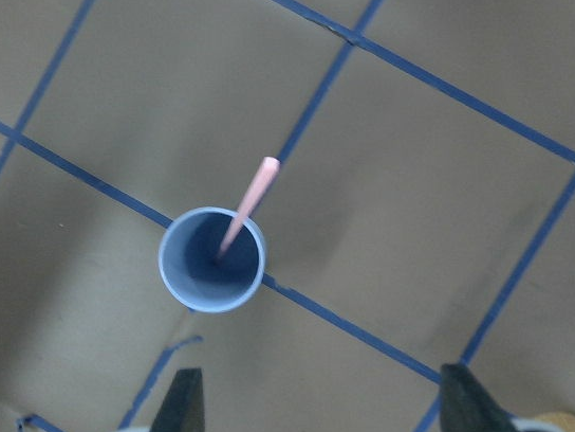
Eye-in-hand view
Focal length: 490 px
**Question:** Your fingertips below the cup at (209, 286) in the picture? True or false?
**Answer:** True.

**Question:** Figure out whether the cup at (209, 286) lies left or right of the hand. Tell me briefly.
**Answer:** Hmm, left.

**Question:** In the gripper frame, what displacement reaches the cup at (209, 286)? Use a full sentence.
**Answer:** The gripper should go 0.076 m left, 0.040 m down and 0.262 m forward.

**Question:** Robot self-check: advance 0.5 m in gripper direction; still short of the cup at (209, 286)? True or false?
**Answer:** False

